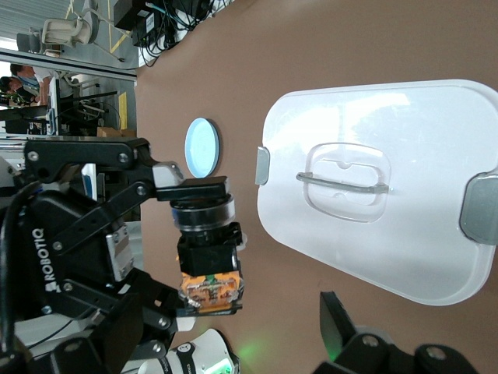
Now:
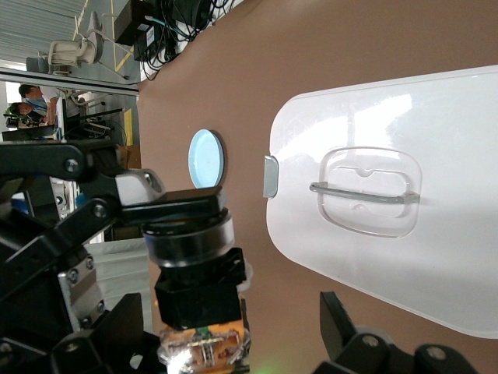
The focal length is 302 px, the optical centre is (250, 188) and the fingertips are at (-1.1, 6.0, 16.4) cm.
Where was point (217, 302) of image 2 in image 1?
[221, 258]
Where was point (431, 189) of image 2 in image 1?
[398, 182]
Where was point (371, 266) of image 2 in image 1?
[345, 246]
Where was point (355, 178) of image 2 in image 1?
[336, 169]
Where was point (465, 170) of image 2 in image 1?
[425, 166]
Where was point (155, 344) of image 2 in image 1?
[171, 291]
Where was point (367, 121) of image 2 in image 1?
[348, 120]
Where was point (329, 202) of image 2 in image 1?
[313, 191]
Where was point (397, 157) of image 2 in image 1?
[371, 153]
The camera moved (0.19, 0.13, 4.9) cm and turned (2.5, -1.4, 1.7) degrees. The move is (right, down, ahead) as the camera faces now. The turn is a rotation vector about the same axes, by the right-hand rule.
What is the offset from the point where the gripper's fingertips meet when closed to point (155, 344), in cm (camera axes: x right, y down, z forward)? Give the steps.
Same point in image 1: (171, 291)
Lens distortion: small
Corrected for the turn = (171, 291) rotated by (-2.5, 1.4, -1.7) degrees = (181, 308)
Parallax in y = 308 - 344 = -36 px
Pixels from centre = 308 - 188 = 120 px
Depth = (focal length · move down - pixels from centre · move ahead) / parallax = (302 · 0.13 - 120 · 4.9) / (-36) = (39.26 - 588) / (-36) = -548.74 / (-36) = 15.2 cm
Right of the camera ≈ -4.9 cm
Down from the camera ≈ 8.0 cm
Offset = (right, down, depth) - fingertips = (-4.9, 8.0, 15.2) - (-1.1, 6.0, 16.4) = (-3.8, 2.0, -1.2) cm
Between the fingers? maybe
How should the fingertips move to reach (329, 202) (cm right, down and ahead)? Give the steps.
Same point in image 1: (313, 191)
Lens distortion: small
Corrected for the turn = (313, 191) rotated by (-2.5, 1.4, -1.7) degrees = (321, 202)
Parallax in x = 321 - 329 = -8 px, too small to triangulate
Depth by eye ≈ 37.7 cm
Right of the camera = (x - centre x) · depth / focal length = (329 - 250) · 37.7 / 302 = 9.9 cm
Down from the camera = (y - centre y) · depth / focal length = (202 - 188) · 37.7 / 302 = 1.7 cm
Offset = (right, down, depth) - fingertips = (9.9, 1.7, 37.7) - (-1.1, 6.0, 16.4) = (11.0, -4.3, 21.3) cm
Between the fingers? no
